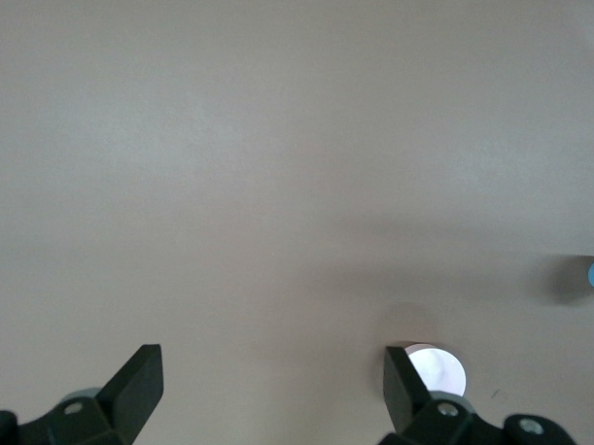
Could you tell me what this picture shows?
It shows a robot gripper's view of a mostly bare, pale surface, with a white round-ended object partly hidden behind one of its fingers.
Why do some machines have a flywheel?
A flywheel stores spinning energy, which helps keep the machine's speed steady.
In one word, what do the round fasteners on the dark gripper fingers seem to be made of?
Metal
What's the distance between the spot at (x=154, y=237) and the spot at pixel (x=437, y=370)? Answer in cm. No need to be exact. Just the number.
52
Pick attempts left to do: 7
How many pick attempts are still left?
7 pick attempts
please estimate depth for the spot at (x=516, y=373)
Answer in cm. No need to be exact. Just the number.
64
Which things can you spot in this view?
Two black gripper fingers, a round white object, and a bit of something blue at the right edge, all over a plain pale surface.
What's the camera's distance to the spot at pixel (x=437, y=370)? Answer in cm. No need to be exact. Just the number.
62
